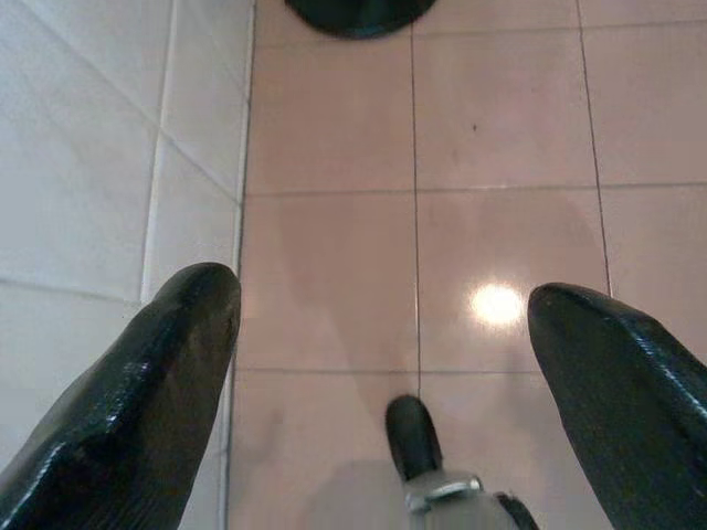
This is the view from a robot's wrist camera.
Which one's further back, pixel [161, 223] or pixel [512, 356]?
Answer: pixel [512, 356]
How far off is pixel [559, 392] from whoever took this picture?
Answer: approximately 0.091 m
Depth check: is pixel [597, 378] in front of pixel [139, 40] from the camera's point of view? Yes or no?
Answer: yes
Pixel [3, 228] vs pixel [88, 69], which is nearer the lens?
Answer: pixel [3, 228]
